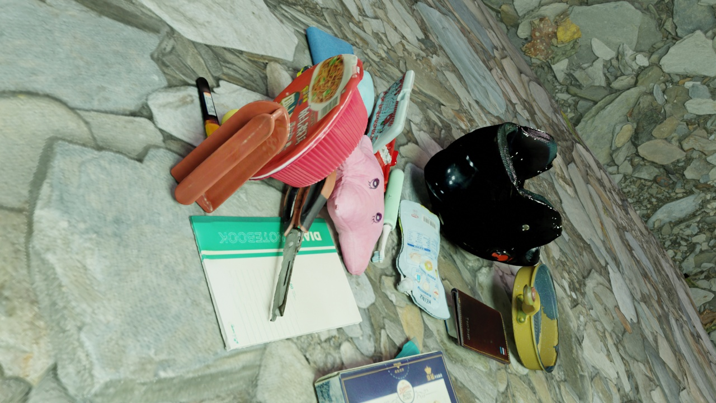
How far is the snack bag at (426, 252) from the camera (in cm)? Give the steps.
Opposite edges: (412, 201), (425, 311)
Actual span parallel to the image plane ≈ 17.8 cm
Span in pixels = √((425 − 412)² + (311 − 201)²) = 111 px
Focal length ≈ 510 px
Depth = focal length × actual span / span in pixels = 510 × 17.8 / 111 = 81.8 cm
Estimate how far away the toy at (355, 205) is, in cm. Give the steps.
Opposite edges: (361, 139), (360, 275)
Actual span parallel to the image plane ≈ 18.4 cm
Span in pixels = √((361 − 360)² + (275 − 139)²) = 136 px
Depth = focal length × actual span / span in pixels = 510 × 18.4 / 136 = 69.0 cm
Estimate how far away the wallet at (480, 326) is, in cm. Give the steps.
Opposite edges: (452, 288), (508, 363)
Actual span parallel to the image plane ≈ 14.9 cm
Span in pixels = √((508 − 452)² + (363 − 288)²) = 94 px
Depth = focal length × actual span / span in pixels = 510 × 14.9 / 94 = 80.8 cm
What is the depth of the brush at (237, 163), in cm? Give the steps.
Opposite edges: (177, 201), (284, 107)
Actual span parallel to the image plane ≈ 14.8 cm
Span in pixels = √((284 − 177)² + (201 − 107)²) = 142 px
Depth = focal length × actual span / span in pixels = 510 × 14.8 / 142 = 53.2 cm
